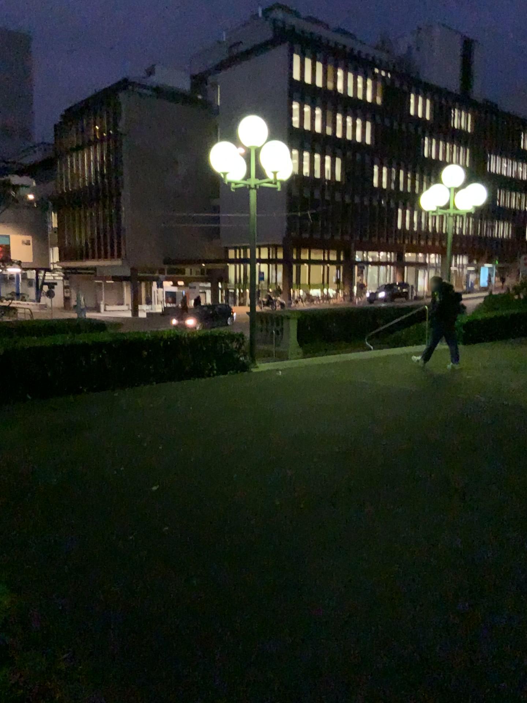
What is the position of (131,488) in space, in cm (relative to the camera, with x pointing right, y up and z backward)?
(-98, -109, -439)

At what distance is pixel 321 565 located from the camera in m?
3.23

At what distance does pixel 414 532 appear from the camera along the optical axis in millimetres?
3656

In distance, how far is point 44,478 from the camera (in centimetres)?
461

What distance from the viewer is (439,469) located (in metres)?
4.86

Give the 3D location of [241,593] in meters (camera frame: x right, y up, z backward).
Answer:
(-0.11, -1.27, -2.96)

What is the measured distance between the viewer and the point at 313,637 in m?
2.60

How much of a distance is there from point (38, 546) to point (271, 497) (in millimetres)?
1602

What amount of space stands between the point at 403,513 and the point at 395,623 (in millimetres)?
1314

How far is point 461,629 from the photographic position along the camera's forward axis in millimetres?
2664

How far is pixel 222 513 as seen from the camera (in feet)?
13.0

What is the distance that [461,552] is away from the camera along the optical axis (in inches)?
134

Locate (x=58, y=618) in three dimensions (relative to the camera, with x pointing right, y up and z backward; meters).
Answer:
(-0.96, -1.29, -2.74)

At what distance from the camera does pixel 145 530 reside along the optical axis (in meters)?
3.69
